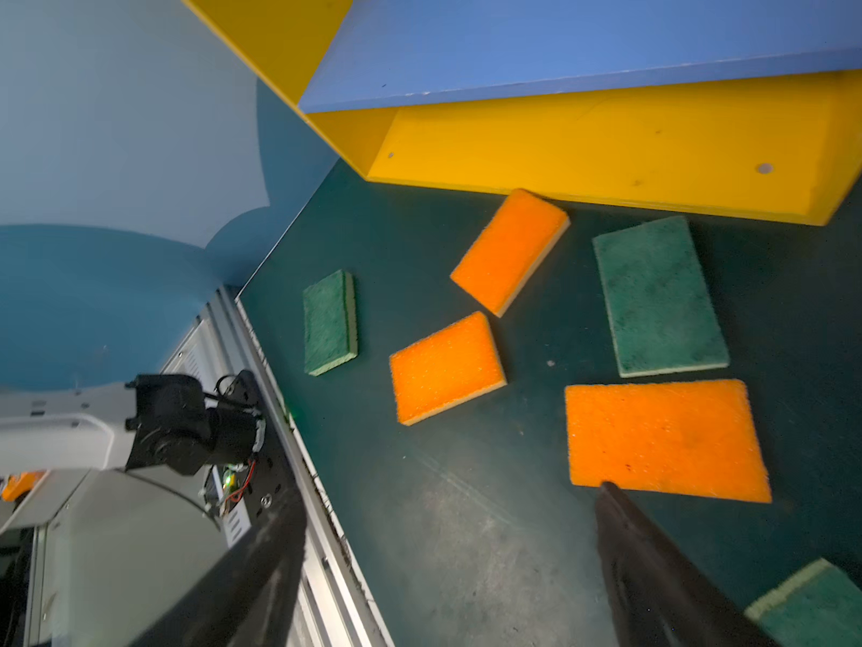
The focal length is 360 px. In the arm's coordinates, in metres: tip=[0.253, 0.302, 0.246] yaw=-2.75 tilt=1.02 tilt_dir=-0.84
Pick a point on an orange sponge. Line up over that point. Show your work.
Orange sponge: pixel (652, 436)
Spot straight below the gripper: (585, 492)
Offset right in the image ~ 0.054 m
Offset up in the image ~ 0.033 m
Image right, in the arm's axes = (cos(yaw), sin(yaw)) = (cos(-2.75), sin(-2.75)) = (-0.924, -0.382)
Image up, in the arm's axes = (-sin(yaw), cos(yaw)) = (0.382, -0.924)
Move = offset right * image right + offset up * image up = 0.054 * (-0.924, -0.382) + 0.033 * (0.382, -0.924) = (-0.037, -0.051) m
Target = tip + move = (0.253, 0.302) + (-0.037, -0.051) = (0.216, 0.251) m
Length of the move = sqrt((-0.037)**2 + (-0.051)**2) = 0.063 m
Lined up before the move (within 0.02 m)? 0.063 >= 0.02, so no
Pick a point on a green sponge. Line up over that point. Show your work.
Green sponge: pixel (667, 335)
Spot straight below the gripper: (585, 492)
Offset right in the image ~ 0.079 m
Offset up in the image ~ 0.098 m
Image right, in the arm's axes = (cos(yaw), sin(yaw)) = (cos(-2.75), sin(-2.75)) = (-0.924, -0.382)
Image up, in the arm's axes = (-sin(yaw), cos(yaw)) = (0.382, -0.924)
Move = offset right * image right + offset up * image up = 0.079 * (-0.924, -0.382) + 0.098 * (0.382, -0.924) = (-0.036, -0.121) m
Target = tip + move = (0.253, 0.302) + (-0.036, -0.121) = (0.217, 0.181) m
Length of the move = sqrt((-0.036)**2 + (-0.121)**2) = 0.126 m
Lined up before the move (within 0.02 m)? 0.126 >= 0.02, so no
